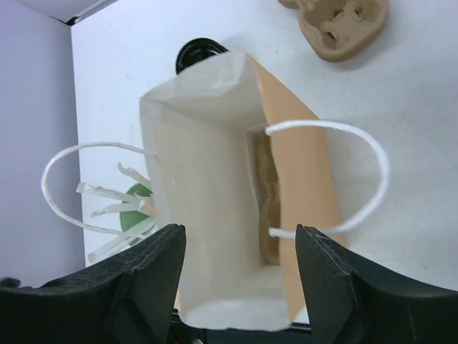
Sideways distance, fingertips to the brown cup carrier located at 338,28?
right 14.9 centimeters
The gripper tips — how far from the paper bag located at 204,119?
22.6 centimeters
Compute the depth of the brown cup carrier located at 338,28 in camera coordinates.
44.0 centimeters
